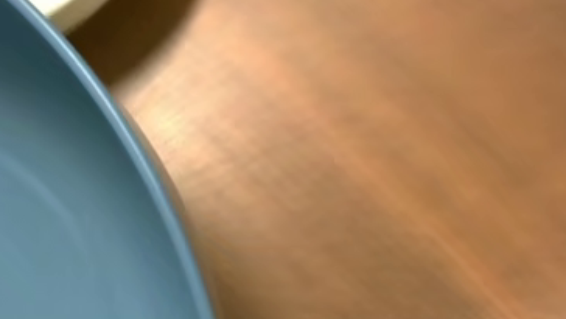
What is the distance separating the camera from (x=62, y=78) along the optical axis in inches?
4.33

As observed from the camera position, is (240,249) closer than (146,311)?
No

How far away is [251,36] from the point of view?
9.01 inches

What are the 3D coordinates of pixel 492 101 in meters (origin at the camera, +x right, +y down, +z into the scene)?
(0.089, -0.024, 0.229)

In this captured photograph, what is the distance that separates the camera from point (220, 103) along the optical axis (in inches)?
8.71

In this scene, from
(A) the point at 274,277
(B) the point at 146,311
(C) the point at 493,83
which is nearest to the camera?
(B) the point at 146,311

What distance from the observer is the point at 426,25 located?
0.235 metres

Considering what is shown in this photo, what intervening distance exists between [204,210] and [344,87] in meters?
0.081

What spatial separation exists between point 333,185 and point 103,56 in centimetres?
11.6

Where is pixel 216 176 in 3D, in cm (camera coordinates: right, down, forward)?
(-2.9, 0.7, 21.4)

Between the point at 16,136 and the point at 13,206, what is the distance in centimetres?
1.7

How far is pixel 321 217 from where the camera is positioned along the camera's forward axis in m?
0.213

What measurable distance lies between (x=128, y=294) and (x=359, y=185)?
0.127 m

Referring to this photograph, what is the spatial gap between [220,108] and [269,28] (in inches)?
1.68

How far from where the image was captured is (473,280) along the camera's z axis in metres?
0.211

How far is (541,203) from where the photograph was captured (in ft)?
0.722

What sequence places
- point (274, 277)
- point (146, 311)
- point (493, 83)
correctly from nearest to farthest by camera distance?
point (146, 311)
point (274, 277)
point (493, 83)

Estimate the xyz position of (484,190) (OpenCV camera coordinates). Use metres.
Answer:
(0.084, 0.014, 0.220)

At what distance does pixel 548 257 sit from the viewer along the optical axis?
8.47 inches

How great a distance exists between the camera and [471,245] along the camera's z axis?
0.214 m

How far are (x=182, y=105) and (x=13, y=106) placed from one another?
0.109m

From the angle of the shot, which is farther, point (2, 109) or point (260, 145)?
point (260, 145)

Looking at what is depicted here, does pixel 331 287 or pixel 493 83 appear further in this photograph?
pixel 493 83
